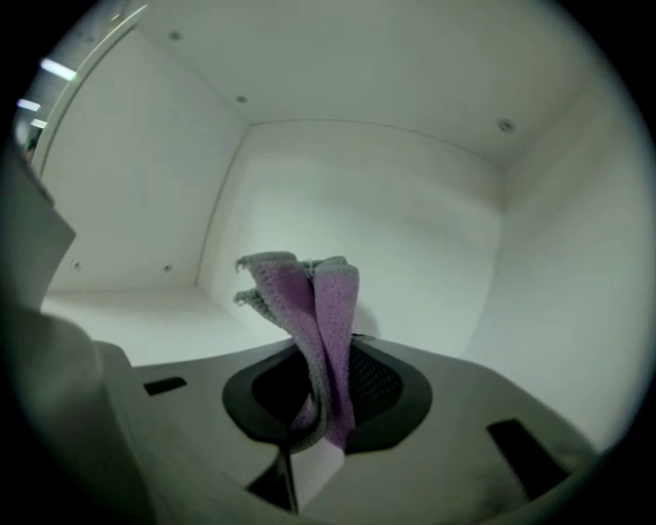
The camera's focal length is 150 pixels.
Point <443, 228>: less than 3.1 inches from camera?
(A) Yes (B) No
B
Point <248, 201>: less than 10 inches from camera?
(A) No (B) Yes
B
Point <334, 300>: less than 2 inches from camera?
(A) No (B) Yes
A
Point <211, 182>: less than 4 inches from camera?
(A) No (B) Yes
A
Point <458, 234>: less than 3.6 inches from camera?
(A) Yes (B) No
B
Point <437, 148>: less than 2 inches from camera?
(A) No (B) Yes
A
